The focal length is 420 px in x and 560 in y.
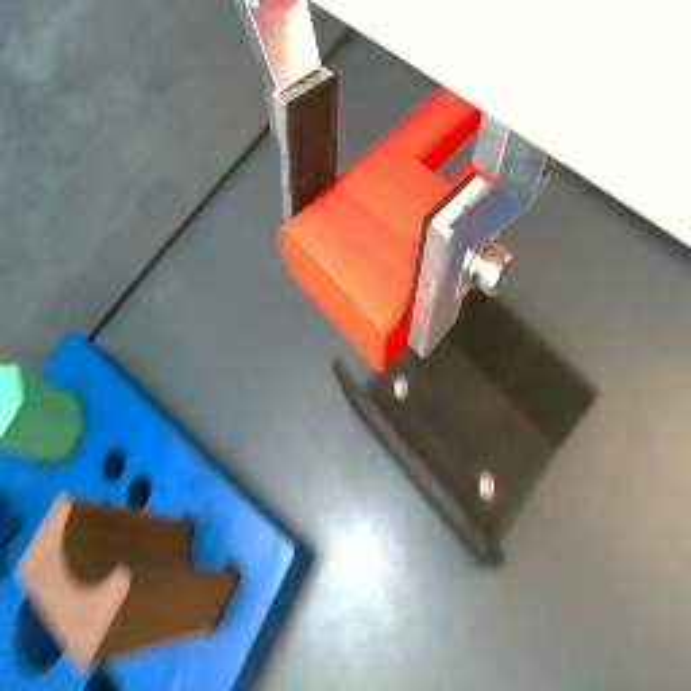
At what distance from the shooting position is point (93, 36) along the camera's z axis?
1.104 feet

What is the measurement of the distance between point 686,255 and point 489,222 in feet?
0.936

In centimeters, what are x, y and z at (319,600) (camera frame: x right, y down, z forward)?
(-1.2, 12.9, 28.7)

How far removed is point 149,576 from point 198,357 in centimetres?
19.6

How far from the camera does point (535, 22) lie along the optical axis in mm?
62

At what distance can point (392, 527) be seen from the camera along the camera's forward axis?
0.953 feet

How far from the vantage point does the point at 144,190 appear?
0.371 meters

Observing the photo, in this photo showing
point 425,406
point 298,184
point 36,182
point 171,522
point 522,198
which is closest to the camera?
point 522,198

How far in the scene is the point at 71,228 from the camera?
35.5 centimetres

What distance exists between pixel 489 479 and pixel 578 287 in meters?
0.130

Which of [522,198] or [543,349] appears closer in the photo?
[522,198]

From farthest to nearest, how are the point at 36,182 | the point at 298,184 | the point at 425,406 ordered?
1. the point at 36,182
2. the point at 425,406
3. the point at 298,184

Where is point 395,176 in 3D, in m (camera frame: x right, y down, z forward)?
(0.022, -0.050, 0.163)

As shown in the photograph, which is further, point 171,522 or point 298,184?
point 171,522

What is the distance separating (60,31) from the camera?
32.8cm

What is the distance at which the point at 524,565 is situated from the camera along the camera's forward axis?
268mm

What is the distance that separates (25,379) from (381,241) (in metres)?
0.247

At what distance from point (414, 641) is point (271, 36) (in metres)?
0.264

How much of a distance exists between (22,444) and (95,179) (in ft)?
0.581

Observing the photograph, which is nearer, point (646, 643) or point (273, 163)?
point (646, 643)

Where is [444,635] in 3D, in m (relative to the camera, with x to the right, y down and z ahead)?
(0.068, 0.137, 0.267)

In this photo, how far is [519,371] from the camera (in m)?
0.281

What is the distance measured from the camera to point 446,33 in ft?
0.249
